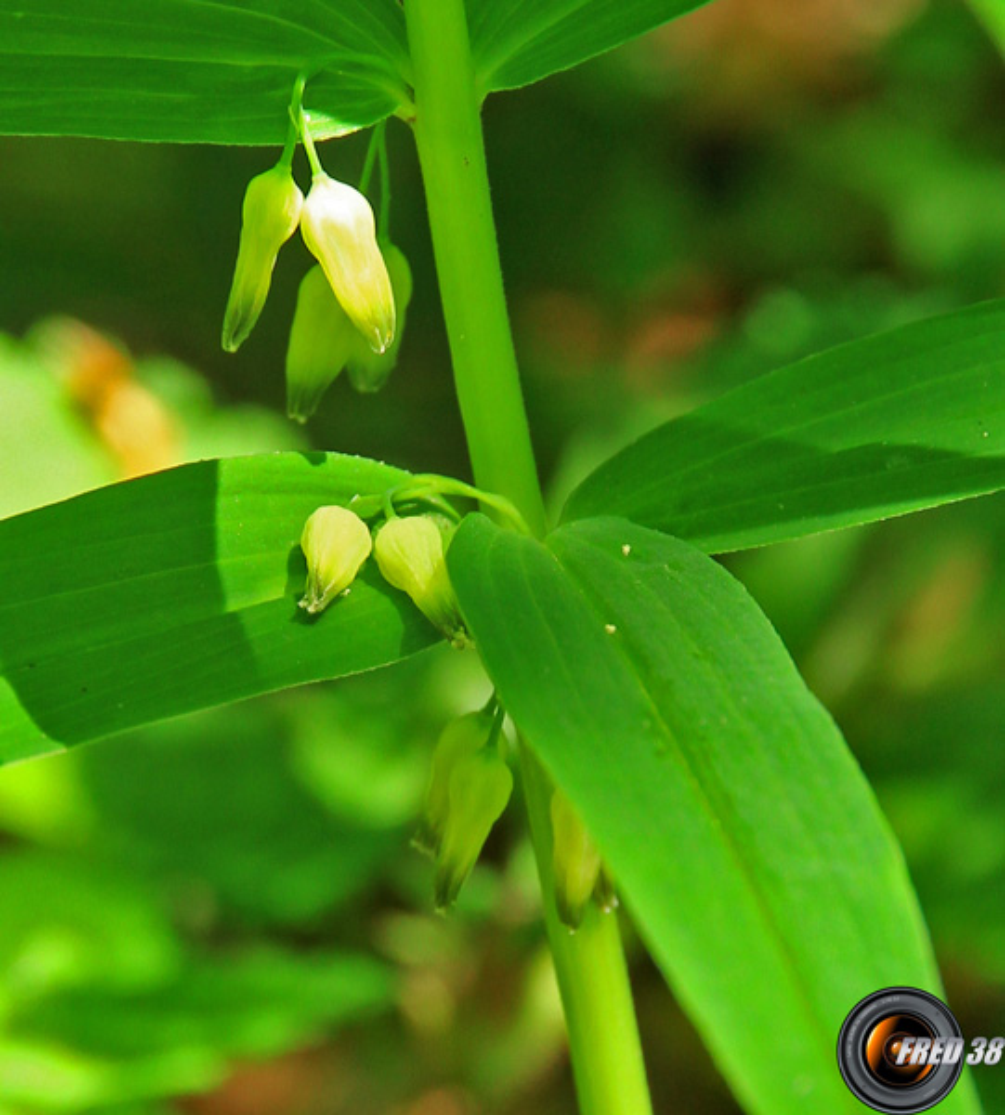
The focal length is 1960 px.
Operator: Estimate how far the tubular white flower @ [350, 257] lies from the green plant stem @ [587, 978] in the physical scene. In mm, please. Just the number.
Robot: 37
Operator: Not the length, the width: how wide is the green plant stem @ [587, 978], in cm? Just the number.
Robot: 0.3
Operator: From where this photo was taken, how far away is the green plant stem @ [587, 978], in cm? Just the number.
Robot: 9.5
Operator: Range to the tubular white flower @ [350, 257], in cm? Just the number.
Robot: 9.3
